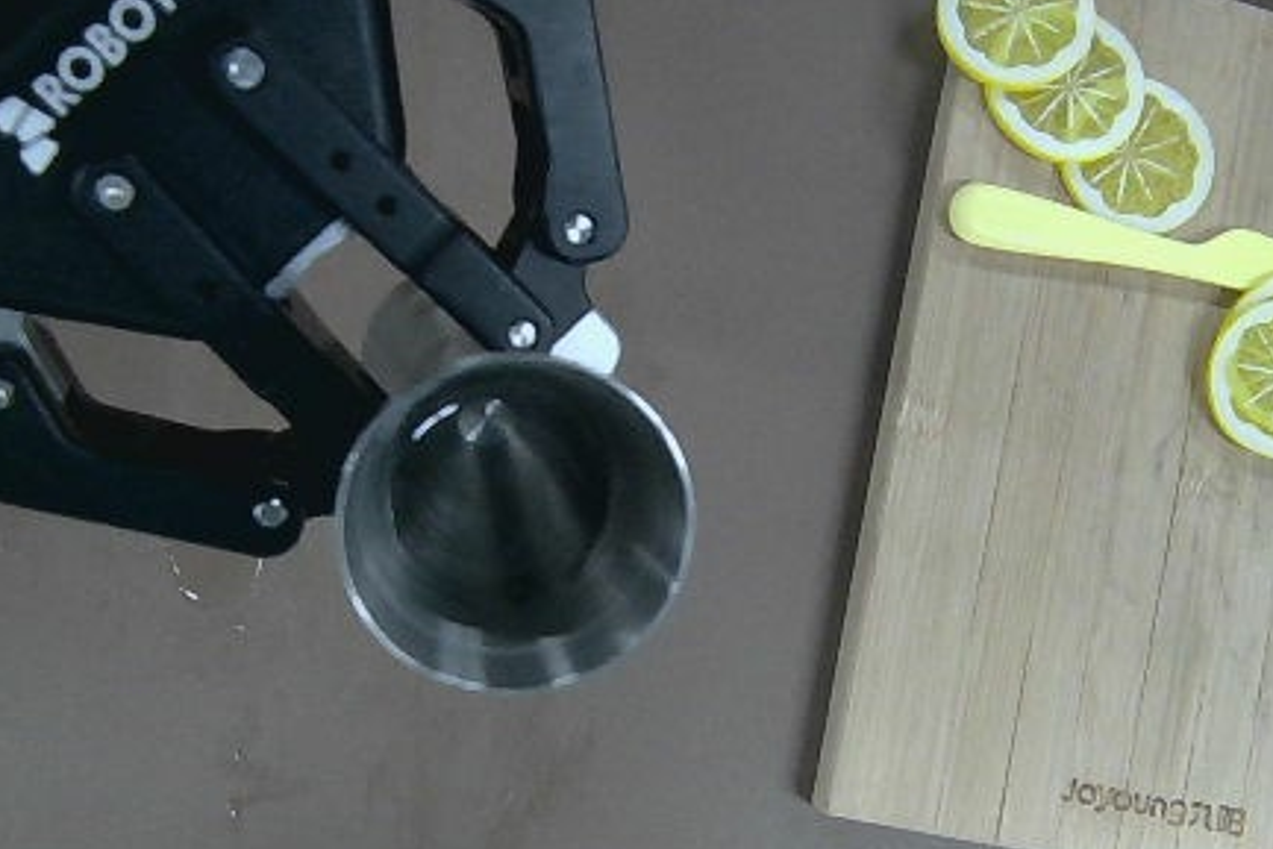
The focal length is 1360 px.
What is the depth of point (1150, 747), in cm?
48.8
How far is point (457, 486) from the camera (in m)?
0.220
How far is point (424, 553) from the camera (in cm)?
22.1
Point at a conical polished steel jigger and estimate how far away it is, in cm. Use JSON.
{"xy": [518, 492], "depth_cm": 22.2}
